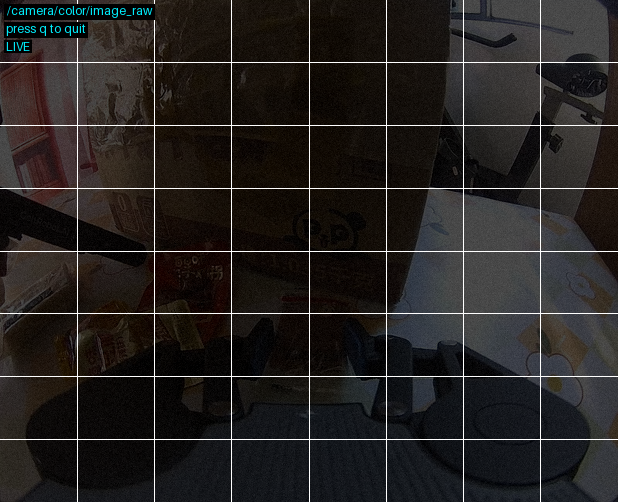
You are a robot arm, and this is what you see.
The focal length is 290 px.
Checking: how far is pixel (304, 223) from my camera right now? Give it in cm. 17.3
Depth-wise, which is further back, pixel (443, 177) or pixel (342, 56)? pixel (443, 177)
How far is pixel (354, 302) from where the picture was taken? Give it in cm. 19.1
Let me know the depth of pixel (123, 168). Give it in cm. 20.4
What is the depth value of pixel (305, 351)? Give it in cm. 13.8
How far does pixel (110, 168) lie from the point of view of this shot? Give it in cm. 21.2
